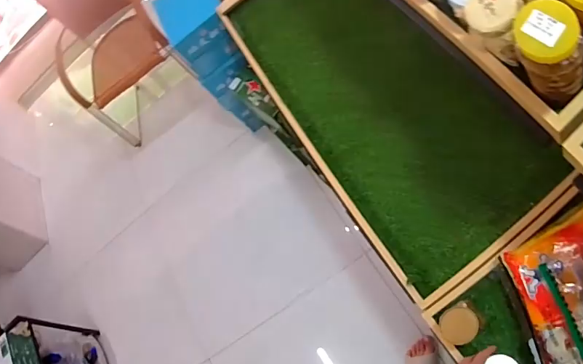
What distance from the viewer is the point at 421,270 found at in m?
0.939

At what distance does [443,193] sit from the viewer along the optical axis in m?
0.945

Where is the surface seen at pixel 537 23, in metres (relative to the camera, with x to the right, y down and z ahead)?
(0.250, -0.160, 0.388)

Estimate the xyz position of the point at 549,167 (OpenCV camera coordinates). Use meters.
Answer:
(0.528, -0.019, 0.812)

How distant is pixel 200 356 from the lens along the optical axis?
6.005 ft

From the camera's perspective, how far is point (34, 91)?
287.6 cm

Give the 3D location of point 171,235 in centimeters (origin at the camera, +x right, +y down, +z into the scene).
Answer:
(-56.2, 25.6, 202.7)

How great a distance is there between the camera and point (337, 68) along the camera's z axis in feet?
3.853

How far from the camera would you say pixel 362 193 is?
3.461 ft

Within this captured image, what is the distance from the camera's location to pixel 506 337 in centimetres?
78.8

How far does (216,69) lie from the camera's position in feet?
5.492

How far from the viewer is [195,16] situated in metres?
1.528
